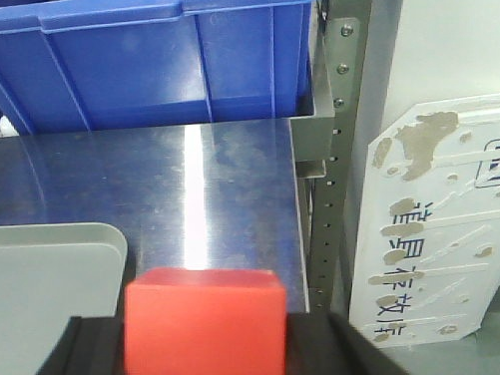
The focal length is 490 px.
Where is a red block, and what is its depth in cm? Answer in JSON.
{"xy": [206, 352], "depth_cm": 10.2}
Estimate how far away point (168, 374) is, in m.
0.10
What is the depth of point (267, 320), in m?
0.10
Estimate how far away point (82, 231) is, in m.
0.41
